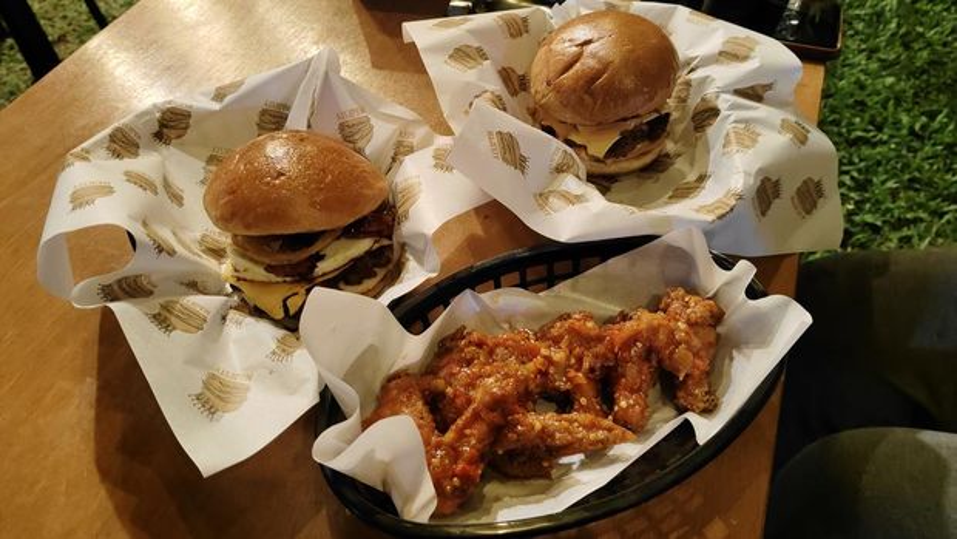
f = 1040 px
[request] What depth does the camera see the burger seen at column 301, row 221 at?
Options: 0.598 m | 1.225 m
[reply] 0.598 m
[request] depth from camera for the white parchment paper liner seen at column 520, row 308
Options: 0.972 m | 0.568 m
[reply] 0.568 m
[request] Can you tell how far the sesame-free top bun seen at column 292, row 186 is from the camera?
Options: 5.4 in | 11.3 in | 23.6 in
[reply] 23.6 in
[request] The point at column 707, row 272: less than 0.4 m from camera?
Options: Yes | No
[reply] No
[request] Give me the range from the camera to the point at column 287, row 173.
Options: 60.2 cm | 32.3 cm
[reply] 60.2 cm
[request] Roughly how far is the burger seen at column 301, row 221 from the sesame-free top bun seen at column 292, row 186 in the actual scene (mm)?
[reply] 21 mm
